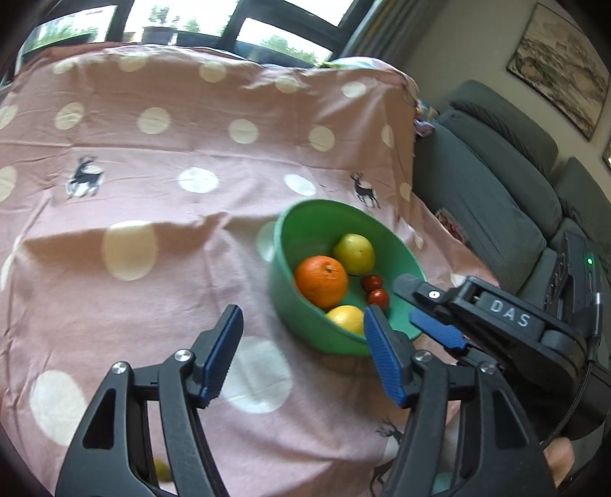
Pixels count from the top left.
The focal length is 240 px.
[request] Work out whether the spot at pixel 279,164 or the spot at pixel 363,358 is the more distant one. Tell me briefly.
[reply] the spot at pixel 279,164
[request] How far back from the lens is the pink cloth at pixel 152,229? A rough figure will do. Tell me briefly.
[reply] Depth: 21 centimeters.
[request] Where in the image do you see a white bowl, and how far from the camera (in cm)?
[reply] This image doesn't seem to have a white bowl in it.
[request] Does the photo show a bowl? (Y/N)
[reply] Y
